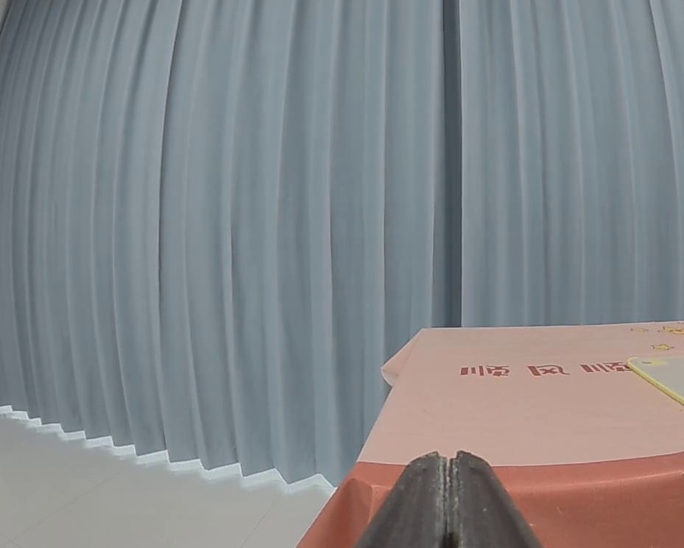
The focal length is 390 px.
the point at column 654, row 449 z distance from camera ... 0.21m.
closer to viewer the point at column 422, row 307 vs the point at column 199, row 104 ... The point at column 422, row 307.
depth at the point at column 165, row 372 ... 1.60m.
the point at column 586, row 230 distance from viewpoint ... 1.13m.
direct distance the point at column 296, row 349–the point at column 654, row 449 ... 1.34m.
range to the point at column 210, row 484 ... 1.52m.
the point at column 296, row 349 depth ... 1.48m.
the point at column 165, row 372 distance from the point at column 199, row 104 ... 1.11m.
